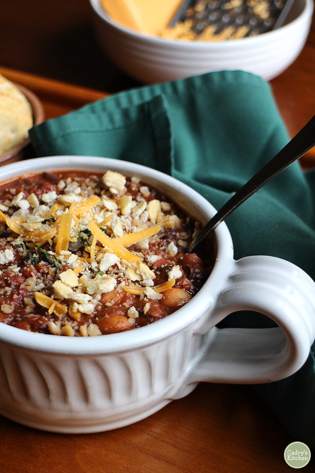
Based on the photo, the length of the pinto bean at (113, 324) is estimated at 1.4 cm.
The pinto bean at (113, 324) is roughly 0.8 cm across.
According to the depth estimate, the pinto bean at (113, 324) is 35.2 cm from the camera.
